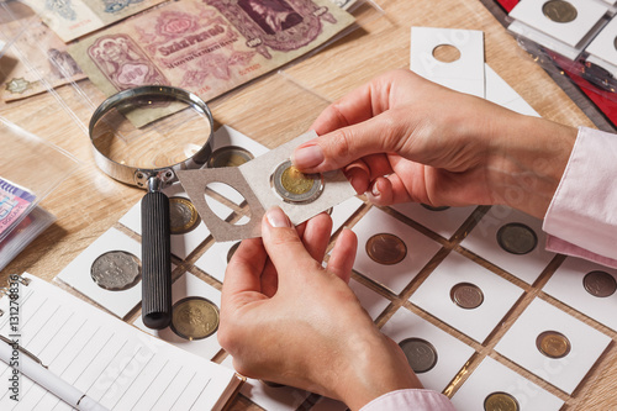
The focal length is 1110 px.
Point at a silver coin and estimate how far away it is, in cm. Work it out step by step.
Pixel: (116, 270)
Edges: (90, 272), (141, 269)
Span in the image = sqrt((141 - 90)^2 + (272 - 269)^2) = 51 px
True span: about 2.9 cm
Depth = focal length * true span / span in the image = 1110 * 2.9 / 51 = 63.1 cm
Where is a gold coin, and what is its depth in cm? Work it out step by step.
Pixel: (194, 319)
Edges: (172, 320), (217, 316)
Span in the image = sqrt((217 - 172)^2 + (320 - 316)^2) = 45 px
True span: about 2.5 cm
Depth = focal length * true span / span in the image = 1110 * 2.5 / 45 = 61.7 cm
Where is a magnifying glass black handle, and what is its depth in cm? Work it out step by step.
Pixel: (156, 262)
Edges: (154, 191), (157, 328)
Span in the image = sqrt((157 - 154)^2 + (328 - 191)^2) = 137 px
True span: about 7.6 cm
Depth = focal length * true span / span in the image = 1110 * 7.6 / 137 = 61.6 cm
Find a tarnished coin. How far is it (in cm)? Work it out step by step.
Pixel: (296, 184)
Edges: (273, 175), (320, 193)
Span in the image = sqrt((320 - 273)^2 + (193 - 175)^2) = 50 px
True span: about 2.8 cm
Depth = focal length * true span / span in the image = 1110 * 2.8 / 50 = 62.2 cm
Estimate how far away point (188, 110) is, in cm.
68.8
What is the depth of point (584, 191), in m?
0.628
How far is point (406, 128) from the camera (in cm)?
62.0
